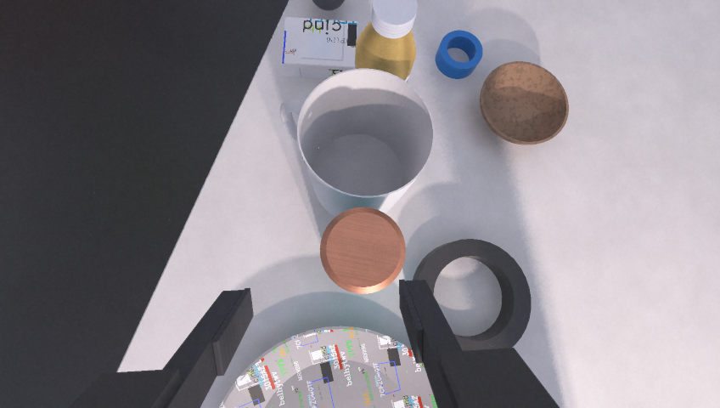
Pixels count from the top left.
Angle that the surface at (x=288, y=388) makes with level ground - 0°
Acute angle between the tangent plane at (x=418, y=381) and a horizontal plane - 36°
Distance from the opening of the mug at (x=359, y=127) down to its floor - 11.3 cm
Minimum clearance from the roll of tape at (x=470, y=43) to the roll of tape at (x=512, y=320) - 18.3 cm
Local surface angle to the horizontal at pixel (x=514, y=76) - 53°
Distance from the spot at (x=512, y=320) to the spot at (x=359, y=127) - 23.2 cm
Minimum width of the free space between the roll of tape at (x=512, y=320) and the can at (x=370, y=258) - 3.5 cm
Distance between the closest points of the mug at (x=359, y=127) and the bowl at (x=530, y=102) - 9.4 cm
